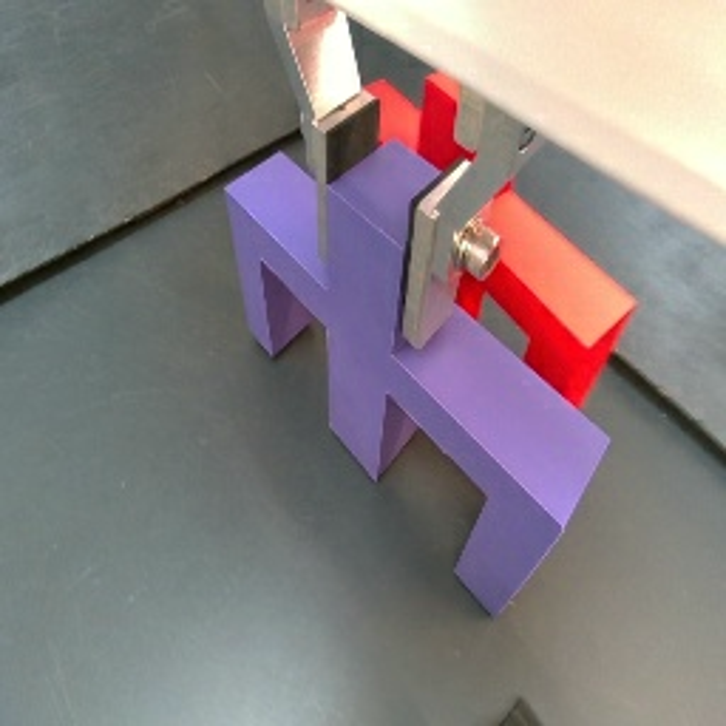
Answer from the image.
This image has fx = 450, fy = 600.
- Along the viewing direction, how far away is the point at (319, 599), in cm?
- Looks like 17.5 cm.
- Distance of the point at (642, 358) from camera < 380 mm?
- yep
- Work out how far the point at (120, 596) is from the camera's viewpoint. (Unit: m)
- 0.173 m or so.
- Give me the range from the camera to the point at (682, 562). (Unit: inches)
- Estimated at 7.3 in.
